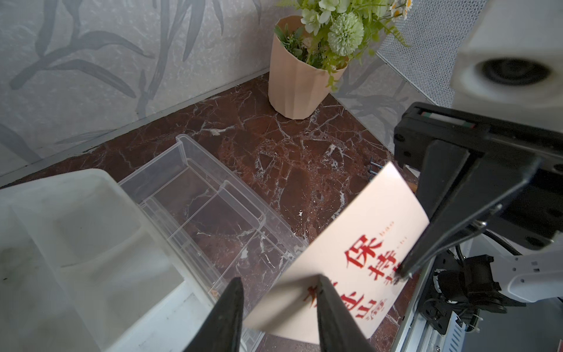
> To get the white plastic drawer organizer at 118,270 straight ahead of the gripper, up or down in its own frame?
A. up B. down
B. down
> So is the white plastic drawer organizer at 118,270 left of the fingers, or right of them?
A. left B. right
A. left
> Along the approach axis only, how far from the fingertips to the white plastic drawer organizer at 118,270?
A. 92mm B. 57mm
B. 57mm
